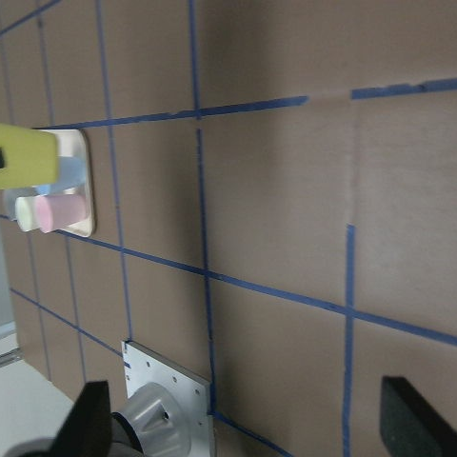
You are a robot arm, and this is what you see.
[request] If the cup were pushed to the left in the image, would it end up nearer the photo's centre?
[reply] no
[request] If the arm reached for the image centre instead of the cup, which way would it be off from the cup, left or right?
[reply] right
